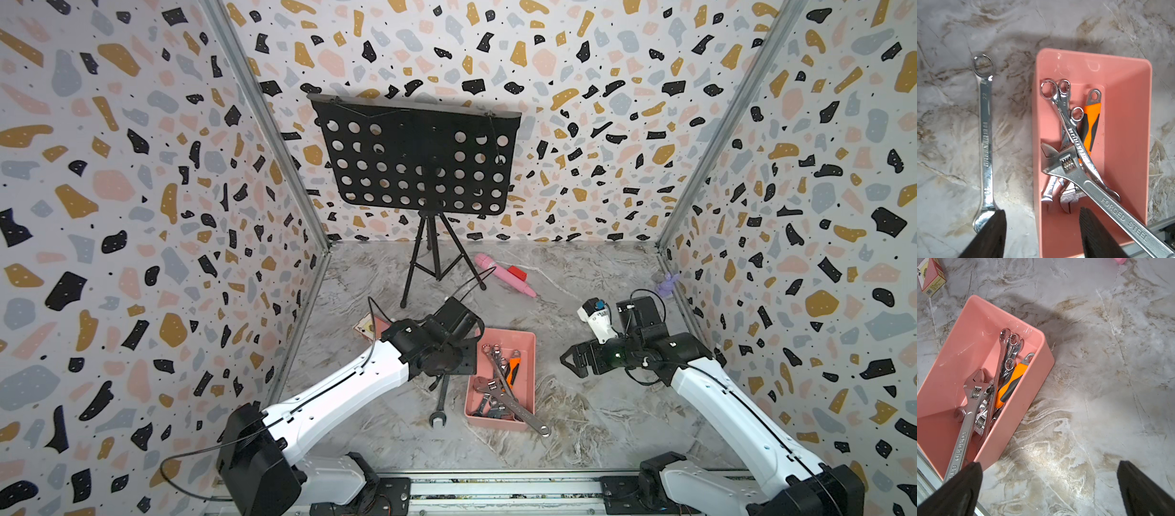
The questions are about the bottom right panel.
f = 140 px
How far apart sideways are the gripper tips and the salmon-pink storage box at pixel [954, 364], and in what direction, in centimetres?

Left by 17.5 cm

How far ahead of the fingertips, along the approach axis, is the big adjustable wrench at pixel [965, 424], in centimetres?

12.3 cm

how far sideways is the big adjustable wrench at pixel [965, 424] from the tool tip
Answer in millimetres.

Left by 142 mm

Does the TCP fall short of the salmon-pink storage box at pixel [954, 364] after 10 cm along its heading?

Yes

